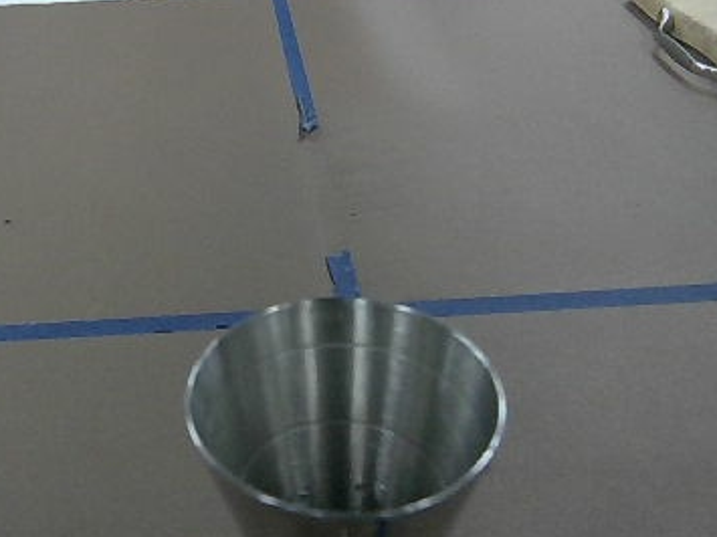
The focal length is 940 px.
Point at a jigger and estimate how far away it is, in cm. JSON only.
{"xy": [346, 418], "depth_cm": 16.8}
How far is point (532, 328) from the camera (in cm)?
33.9
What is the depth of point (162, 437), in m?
0.301
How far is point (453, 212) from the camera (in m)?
0.412
